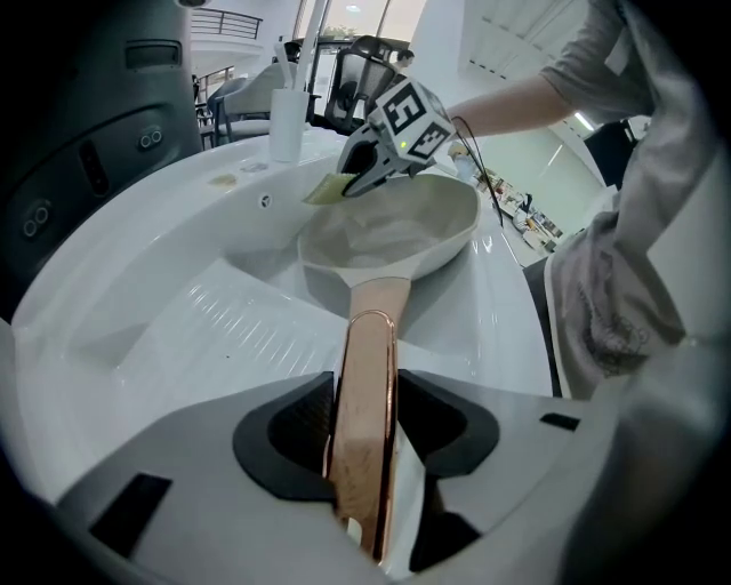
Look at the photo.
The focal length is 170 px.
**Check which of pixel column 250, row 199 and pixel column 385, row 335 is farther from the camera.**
pixel column 250, row 199

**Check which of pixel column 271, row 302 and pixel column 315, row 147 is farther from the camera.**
pixel column 315, row 147

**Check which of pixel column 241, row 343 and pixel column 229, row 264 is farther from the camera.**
pixel column 229, row 264

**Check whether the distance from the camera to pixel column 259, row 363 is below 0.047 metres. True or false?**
false

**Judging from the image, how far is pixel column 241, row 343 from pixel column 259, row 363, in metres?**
0.024

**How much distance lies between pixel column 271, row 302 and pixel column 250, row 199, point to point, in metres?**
0.150

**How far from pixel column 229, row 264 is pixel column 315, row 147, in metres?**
0.307

